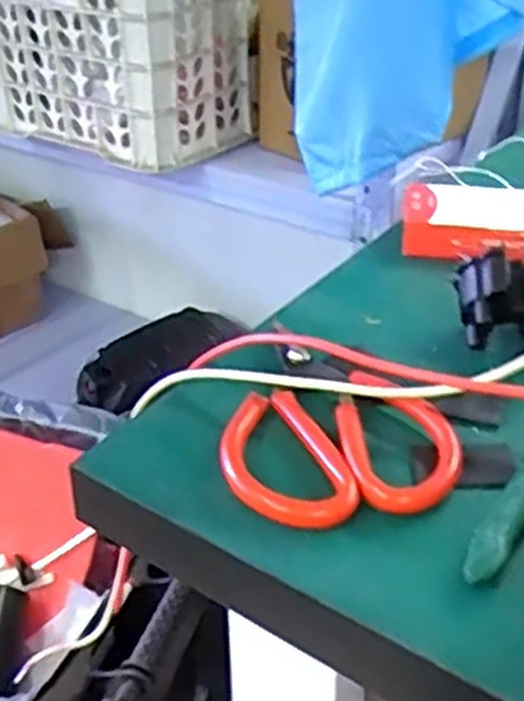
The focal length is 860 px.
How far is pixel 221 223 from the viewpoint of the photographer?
6.287ft

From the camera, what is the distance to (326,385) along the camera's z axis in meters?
0.472

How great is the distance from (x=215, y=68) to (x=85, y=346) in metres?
1.098

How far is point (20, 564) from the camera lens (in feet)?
2.916

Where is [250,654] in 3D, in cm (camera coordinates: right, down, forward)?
(-1.1, 26.8, 77.5)

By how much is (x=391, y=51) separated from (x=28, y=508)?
622 mm

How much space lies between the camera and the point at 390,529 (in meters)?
0.397

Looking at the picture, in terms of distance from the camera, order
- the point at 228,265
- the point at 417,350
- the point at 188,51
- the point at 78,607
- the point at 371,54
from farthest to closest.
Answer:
the point at 228,265 > the point at 188,51 > the point at 78,607 > the point at 371,54 > the point at 417,350

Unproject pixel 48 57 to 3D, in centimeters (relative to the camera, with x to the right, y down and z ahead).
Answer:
(-28.7, -39.3, 112.1)

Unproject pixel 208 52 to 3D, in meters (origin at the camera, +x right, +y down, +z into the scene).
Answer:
(-0.067, -0.376, 1.063)

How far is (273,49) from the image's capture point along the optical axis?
108.4 cm

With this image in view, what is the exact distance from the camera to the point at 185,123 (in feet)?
3.520

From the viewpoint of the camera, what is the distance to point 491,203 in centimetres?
66.9

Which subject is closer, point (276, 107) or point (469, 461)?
point (469, 461)

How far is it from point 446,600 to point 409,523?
4.3cm

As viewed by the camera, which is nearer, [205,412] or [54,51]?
[205,412]

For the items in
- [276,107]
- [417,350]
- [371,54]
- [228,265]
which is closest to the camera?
[417,350]

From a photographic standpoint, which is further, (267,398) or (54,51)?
(54,51)

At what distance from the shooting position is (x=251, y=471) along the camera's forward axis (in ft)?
1.392

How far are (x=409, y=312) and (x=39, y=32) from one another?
76.4cm

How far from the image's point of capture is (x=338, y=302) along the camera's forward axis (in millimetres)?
589

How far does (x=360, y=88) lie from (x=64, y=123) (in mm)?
511

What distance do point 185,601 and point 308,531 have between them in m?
0.360
